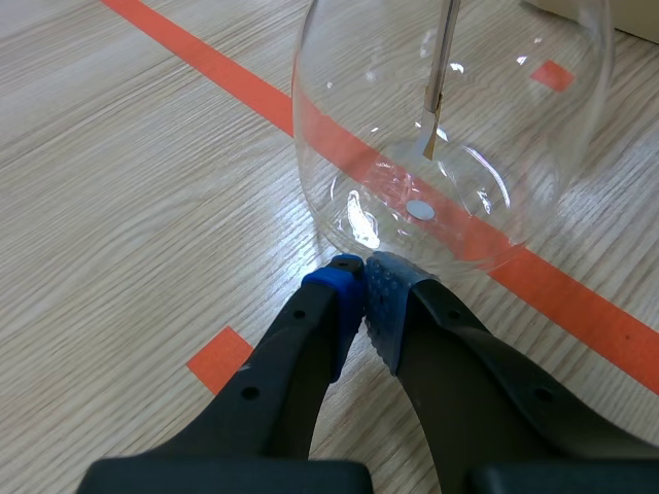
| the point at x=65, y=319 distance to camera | 6.2 inches |
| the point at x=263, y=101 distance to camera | 8.7 inches |
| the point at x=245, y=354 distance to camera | 5.7 inches |
